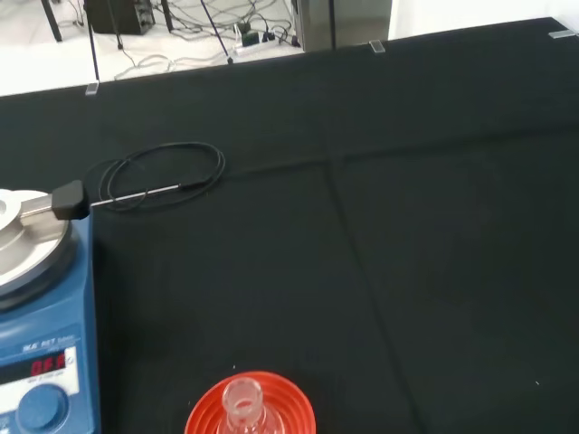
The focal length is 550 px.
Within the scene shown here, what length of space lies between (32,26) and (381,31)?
198.1 centimetres

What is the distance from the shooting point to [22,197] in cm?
53.7

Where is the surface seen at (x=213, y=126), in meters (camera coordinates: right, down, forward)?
(-0.116, -0.136, 0.819)

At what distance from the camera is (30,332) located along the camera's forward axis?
1.560 ft

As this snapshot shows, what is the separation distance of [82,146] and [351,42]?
1.77 metres

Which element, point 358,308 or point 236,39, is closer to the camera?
point 358,308

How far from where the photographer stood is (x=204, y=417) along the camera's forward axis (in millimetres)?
413

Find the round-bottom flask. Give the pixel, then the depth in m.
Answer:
[242,405], 0.367 m

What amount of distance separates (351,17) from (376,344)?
2.02m

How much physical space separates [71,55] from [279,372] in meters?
2.69

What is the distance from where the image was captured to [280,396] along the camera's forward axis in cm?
42.2

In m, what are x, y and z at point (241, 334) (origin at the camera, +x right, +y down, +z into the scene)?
(-0.048, 0.112, 0.525)

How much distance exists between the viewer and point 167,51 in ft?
8.93

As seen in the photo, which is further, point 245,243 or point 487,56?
point 487,56

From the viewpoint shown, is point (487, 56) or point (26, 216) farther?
point (487, 56)

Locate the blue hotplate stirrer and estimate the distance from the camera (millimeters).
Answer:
[37,344], 469 millimeters

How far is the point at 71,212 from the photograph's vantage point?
507mm

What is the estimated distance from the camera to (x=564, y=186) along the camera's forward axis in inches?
25.70

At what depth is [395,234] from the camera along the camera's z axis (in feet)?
2.01
